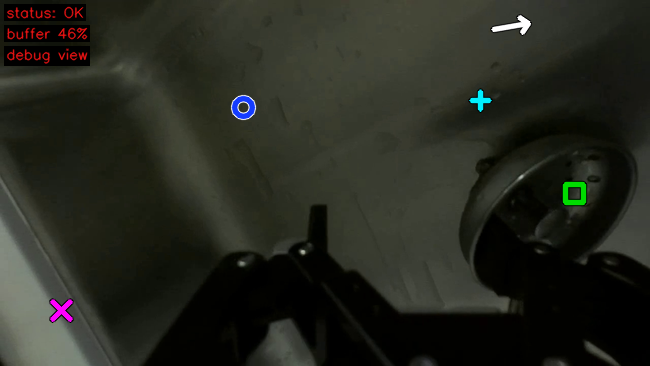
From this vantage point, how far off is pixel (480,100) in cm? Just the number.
19.3
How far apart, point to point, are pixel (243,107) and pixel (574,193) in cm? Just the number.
21.5
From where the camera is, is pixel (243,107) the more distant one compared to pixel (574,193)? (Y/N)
Y.
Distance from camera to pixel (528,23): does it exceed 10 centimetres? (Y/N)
Y.
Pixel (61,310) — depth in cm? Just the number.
25.3
